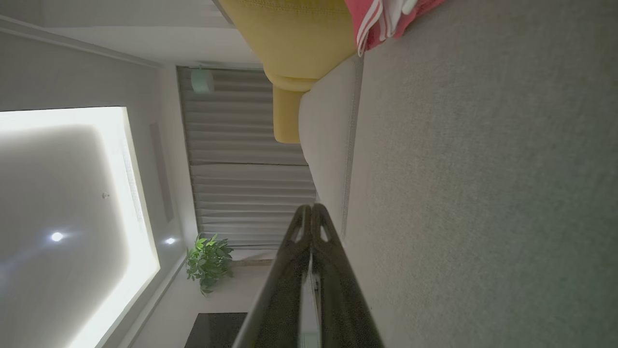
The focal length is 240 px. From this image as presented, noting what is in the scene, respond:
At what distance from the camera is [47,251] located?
1.990 m

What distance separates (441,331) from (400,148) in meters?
0.159

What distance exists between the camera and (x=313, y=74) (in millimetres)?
1247

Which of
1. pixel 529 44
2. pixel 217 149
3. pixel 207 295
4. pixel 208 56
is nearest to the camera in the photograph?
pixel 529 44

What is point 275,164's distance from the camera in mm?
3906

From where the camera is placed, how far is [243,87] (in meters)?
3.510

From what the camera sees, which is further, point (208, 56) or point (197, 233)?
point (197, 233)

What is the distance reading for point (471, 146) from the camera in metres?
0.149

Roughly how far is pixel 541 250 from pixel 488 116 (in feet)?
0.256

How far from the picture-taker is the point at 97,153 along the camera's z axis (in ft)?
8.132

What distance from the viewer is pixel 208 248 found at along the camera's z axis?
3.526m

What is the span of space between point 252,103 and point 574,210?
387.5 cm

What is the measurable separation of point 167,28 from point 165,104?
2.179m

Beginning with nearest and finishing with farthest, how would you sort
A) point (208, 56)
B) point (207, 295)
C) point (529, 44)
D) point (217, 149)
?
point (529, 44) < point (208, 56) < point (207, 295) < point (217, 149)

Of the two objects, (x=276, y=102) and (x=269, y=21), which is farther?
(x=276, y=102)

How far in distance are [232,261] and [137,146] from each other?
82.44 inches

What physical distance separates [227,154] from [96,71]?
1.825 m

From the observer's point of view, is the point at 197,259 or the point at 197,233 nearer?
the point at 197,259

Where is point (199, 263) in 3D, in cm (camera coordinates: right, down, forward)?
(-156.5, 99.4, 337.8)

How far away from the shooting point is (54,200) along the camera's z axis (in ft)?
6.691

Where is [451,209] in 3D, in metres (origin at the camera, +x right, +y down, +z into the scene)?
(0.100, 0.011, 0.166)

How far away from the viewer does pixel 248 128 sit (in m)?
3.709

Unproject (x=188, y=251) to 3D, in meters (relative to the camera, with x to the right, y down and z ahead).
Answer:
(-2.179, 1.035, 4.250)
